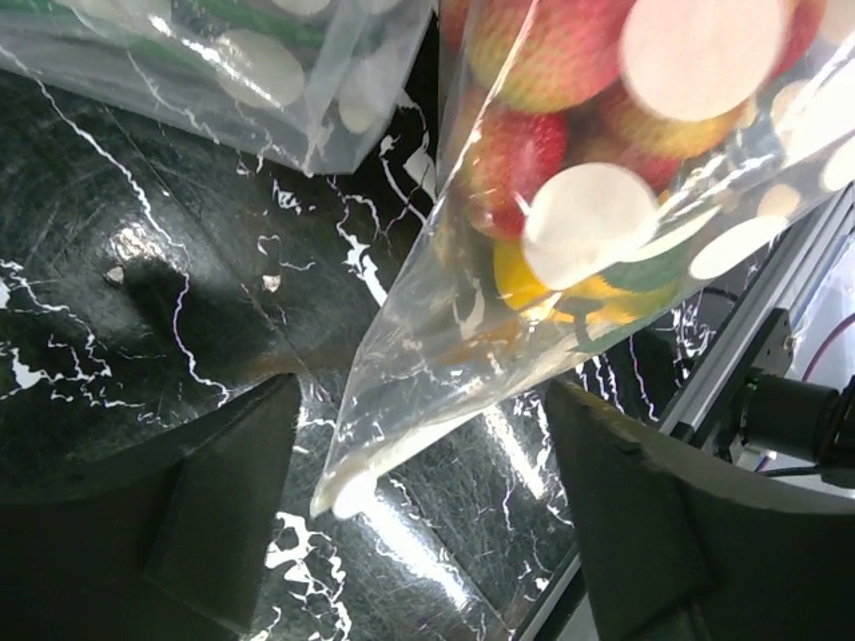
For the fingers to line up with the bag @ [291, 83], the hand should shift 4.5 cm left.
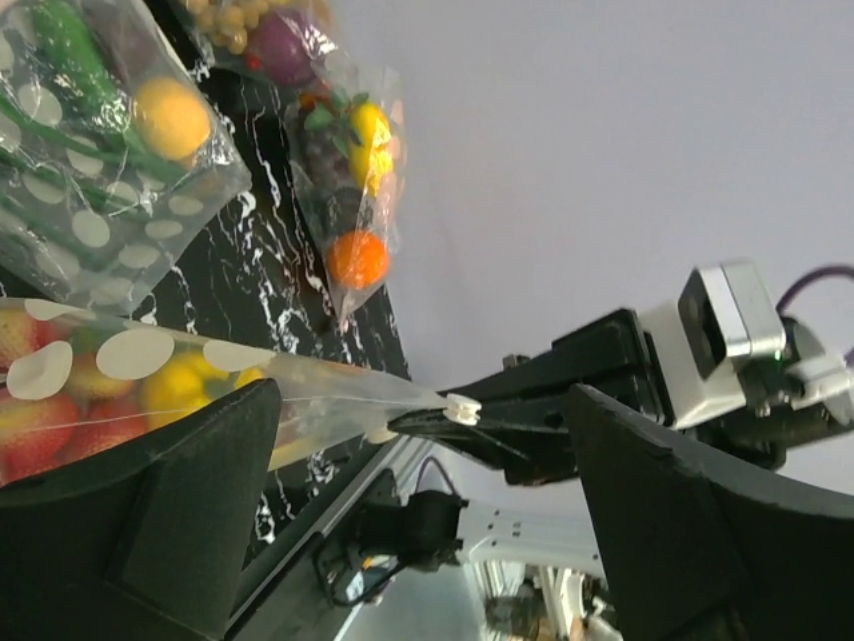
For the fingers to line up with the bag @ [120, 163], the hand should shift 25.3 cm left.
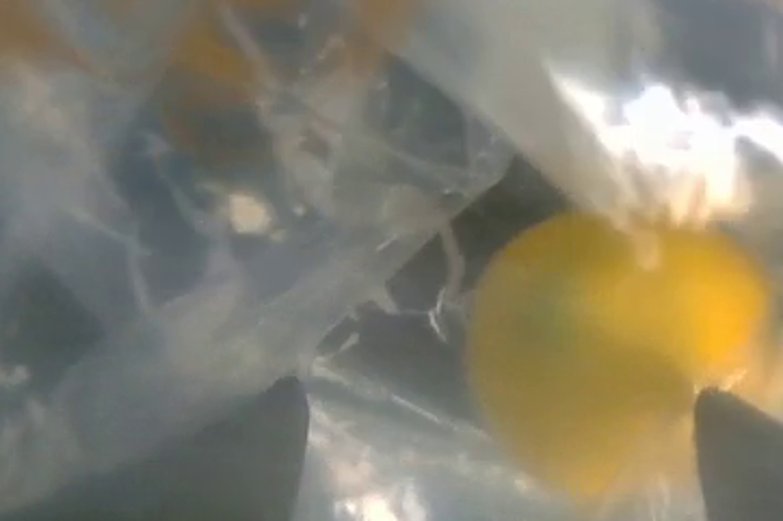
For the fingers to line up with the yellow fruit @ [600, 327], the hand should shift 1.9 cm right.
